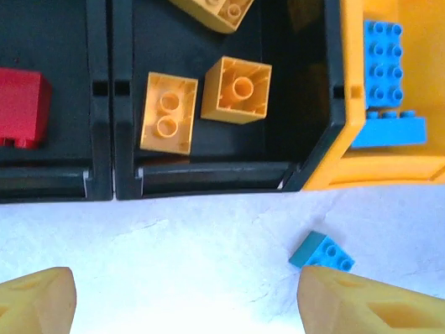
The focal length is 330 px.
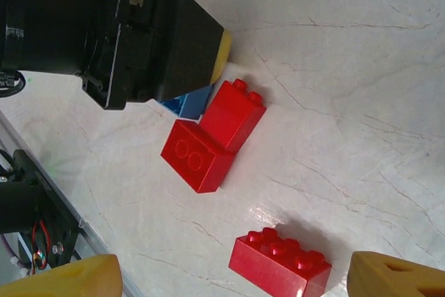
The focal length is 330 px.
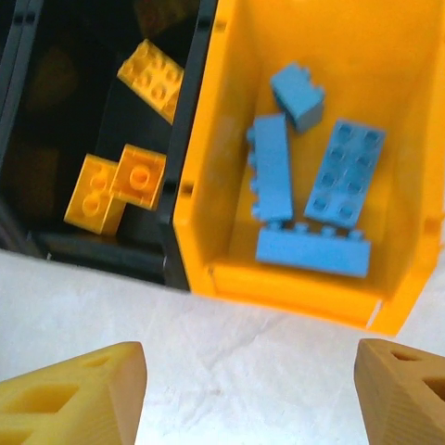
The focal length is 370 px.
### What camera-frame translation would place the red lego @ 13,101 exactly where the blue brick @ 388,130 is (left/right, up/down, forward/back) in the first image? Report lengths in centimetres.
23.8 to the right, then 1.2 down, then 4.4 forward

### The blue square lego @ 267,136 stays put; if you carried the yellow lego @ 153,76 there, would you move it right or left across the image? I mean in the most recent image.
right

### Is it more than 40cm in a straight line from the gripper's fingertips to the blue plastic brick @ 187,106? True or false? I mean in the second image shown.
False

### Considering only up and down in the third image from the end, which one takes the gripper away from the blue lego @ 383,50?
down

